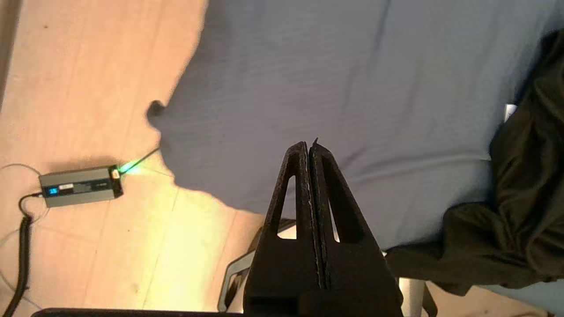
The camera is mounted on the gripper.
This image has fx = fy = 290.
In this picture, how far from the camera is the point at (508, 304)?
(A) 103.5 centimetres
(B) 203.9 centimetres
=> A
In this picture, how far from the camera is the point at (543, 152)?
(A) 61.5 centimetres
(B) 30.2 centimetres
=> B
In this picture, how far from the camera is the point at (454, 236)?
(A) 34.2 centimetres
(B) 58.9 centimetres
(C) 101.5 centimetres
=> A
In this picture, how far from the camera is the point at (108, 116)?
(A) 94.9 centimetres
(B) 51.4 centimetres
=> A
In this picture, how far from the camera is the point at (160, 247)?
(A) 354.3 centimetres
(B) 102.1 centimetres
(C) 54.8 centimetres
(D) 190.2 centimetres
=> B
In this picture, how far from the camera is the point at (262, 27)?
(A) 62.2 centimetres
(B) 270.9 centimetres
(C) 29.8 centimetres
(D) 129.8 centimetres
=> C
